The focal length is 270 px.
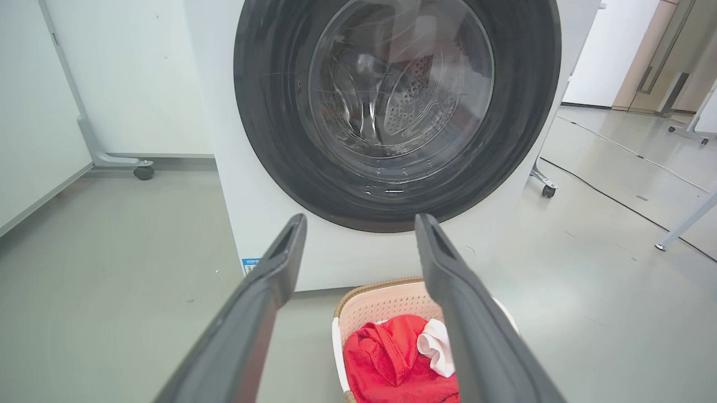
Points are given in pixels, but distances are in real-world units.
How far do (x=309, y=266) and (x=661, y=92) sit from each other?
4.68m

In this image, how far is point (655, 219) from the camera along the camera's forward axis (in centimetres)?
112.5

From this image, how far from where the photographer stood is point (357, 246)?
56.9 centimetres

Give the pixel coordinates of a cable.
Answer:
[618,201]

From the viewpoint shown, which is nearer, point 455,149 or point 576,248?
point 455,149

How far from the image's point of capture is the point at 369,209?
49.0cm

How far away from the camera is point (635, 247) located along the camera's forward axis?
0.95 metres

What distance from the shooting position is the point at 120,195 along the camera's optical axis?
3.058 ft

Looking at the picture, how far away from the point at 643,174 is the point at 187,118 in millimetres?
2403

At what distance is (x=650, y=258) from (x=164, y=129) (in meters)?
1.79

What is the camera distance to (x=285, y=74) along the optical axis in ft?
1.19

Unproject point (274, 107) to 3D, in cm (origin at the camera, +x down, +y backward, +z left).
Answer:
(-15.0, -37.9, 11.9)

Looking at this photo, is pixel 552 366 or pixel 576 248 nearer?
pixel 552 366

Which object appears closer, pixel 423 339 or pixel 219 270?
pixel 423 339

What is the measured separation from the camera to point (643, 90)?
10.098 ft

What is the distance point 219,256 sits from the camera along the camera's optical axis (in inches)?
29.16

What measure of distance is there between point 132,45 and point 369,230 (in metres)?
0.97

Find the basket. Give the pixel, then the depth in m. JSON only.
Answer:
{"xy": [380, 301], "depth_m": 0.537}

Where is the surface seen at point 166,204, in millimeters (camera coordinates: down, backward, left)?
(-36, -914, 655)
